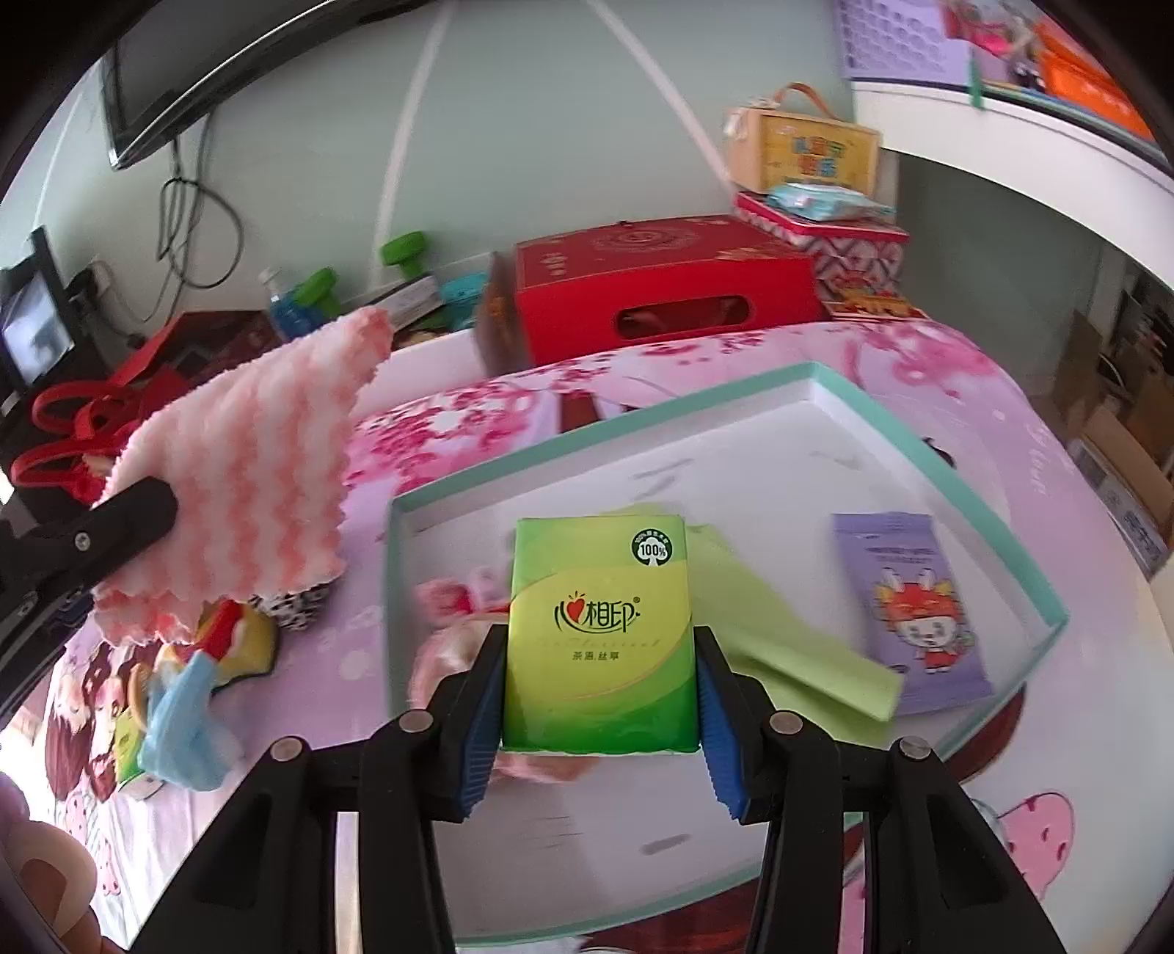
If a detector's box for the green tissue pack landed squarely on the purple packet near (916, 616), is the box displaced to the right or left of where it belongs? right
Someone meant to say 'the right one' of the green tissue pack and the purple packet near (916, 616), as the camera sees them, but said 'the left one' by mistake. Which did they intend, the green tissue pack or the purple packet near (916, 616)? the purple packet
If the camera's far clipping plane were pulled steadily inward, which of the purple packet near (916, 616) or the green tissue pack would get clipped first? the purple packet
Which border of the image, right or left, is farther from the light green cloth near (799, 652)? left
